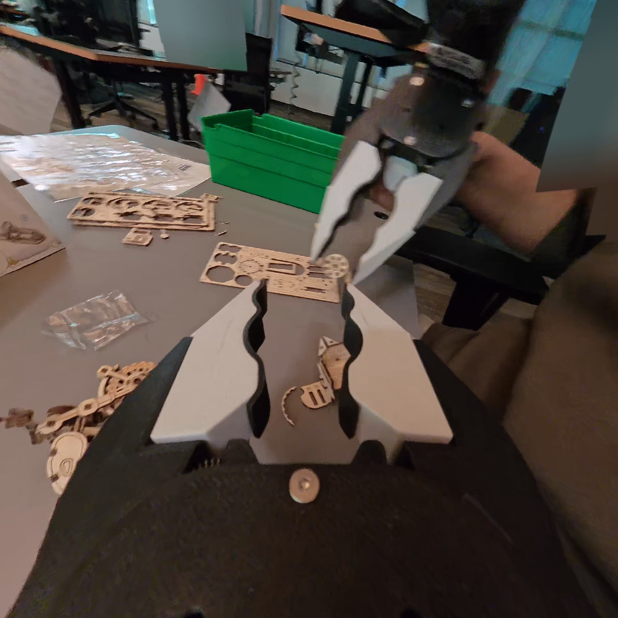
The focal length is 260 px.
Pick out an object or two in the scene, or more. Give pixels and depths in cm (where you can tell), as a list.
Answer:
- smooth grey table (134, 267): 29.5 cm
- wooden sheet (274, 274): 33.3 cm
- crinkly clear bag (93, 317)
- shiny green plastic bin (271, 157): 44.4 cm

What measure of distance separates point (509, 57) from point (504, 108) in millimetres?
1335

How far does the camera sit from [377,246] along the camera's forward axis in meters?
0.204

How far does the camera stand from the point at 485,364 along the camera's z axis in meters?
0.218

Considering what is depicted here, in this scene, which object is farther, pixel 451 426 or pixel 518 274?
pixel 518 274

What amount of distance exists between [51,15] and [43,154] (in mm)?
2064

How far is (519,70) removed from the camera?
13.798ft

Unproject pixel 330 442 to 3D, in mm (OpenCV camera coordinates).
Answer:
(16, 102, 199)

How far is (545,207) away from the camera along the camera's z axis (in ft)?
0.873

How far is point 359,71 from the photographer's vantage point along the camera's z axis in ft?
15.318

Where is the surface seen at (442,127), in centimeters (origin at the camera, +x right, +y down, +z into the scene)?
(9.6, -13.0, 18.7)

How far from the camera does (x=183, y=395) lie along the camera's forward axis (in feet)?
0.236

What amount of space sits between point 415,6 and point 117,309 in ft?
23.350

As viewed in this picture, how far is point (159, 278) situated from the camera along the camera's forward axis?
290mm

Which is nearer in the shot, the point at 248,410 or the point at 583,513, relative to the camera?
the point at 248,410

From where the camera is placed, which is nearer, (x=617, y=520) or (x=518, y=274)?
(x=617, y=520)

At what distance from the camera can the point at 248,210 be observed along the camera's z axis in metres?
0.453

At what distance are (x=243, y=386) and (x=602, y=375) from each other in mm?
212
